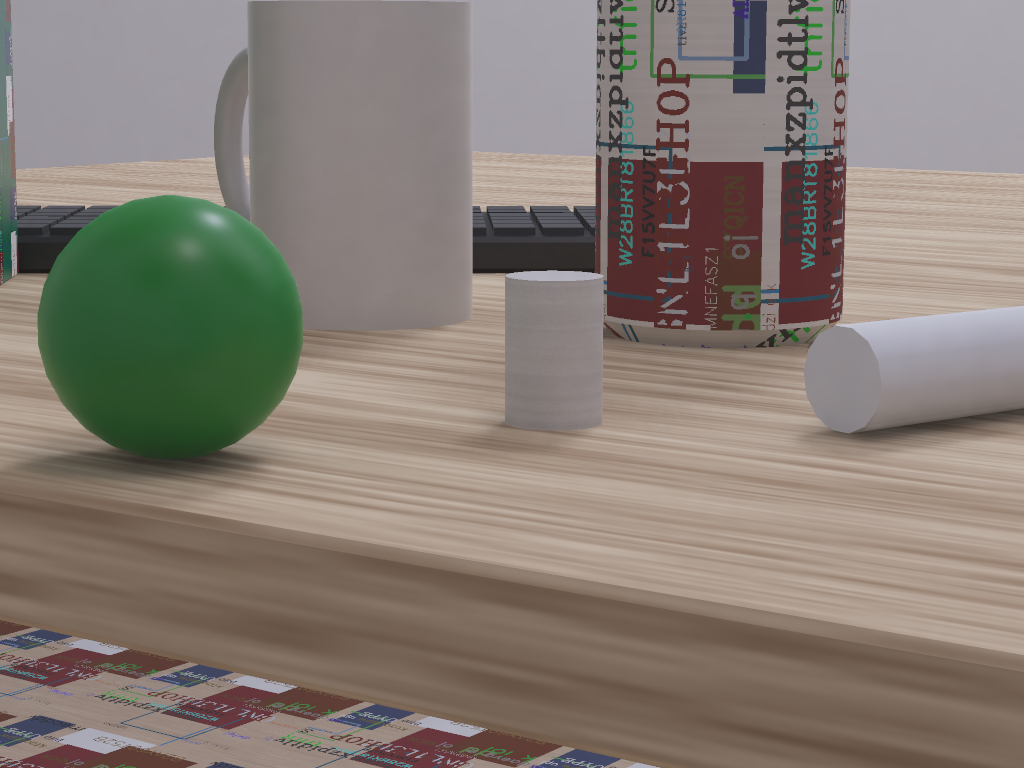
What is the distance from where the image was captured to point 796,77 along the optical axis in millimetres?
652

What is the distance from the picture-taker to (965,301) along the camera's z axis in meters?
0.785

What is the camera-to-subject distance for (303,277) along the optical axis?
2.308 ft

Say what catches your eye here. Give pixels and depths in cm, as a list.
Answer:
- cylinder [553,350]: 52.4 cm

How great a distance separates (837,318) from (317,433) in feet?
0.709

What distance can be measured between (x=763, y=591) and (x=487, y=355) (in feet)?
0.923

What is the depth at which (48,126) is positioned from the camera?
4.060 meters

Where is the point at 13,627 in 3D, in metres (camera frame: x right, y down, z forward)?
(-0.875, 0.427, 3.970)

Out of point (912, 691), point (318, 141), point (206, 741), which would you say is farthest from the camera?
point (206, 741)

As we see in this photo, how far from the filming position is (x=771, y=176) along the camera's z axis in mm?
654

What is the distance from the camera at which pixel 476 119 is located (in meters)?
3.848

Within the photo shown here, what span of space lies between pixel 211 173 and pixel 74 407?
1.022 m

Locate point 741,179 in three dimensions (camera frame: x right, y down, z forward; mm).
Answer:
(66, -59, 652)

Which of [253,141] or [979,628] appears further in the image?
[253,141]

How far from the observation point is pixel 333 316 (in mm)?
702

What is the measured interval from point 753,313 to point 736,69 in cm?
7.1

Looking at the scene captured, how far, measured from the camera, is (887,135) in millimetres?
3670

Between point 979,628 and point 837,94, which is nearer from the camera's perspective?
point 979,628
